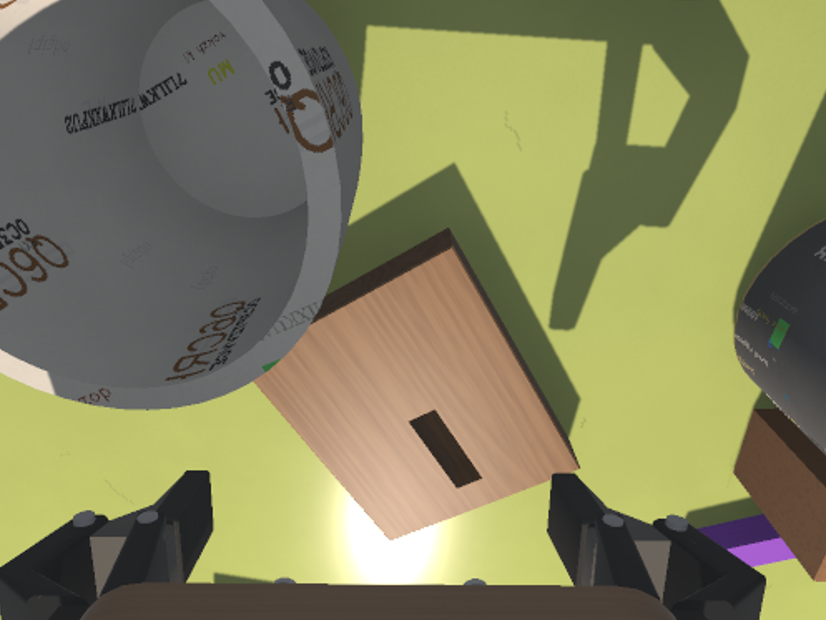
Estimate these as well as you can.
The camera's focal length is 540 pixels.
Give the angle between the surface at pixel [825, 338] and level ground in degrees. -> 90°
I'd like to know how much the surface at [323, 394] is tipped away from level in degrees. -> 0°
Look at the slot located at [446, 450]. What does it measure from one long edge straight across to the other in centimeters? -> 1.0 cm
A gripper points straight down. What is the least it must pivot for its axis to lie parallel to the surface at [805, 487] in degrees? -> 0°
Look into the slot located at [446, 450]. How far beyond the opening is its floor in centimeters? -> 1.2 cm
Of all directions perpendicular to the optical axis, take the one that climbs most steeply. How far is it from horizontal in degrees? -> 27°
